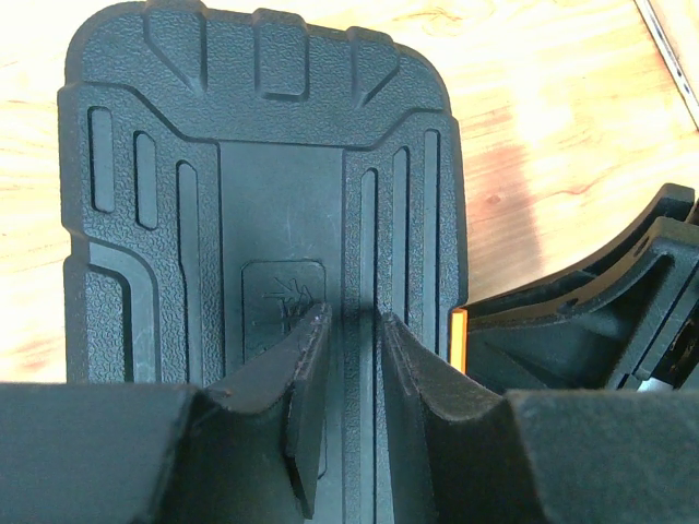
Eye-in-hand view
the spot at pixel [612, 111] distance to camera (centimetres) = 26.0
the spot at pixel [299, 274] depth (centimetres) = 14.4
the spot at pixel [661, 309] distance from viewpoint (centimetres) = 12.7
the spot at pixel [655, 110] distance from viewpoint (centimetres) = 26.9
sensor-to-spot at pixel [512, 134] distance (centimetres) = 24.1
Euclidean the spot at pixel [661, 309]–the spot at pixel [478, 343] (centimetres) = 7.4
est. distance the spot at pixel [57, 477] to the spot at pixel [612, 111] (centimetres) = 31.2
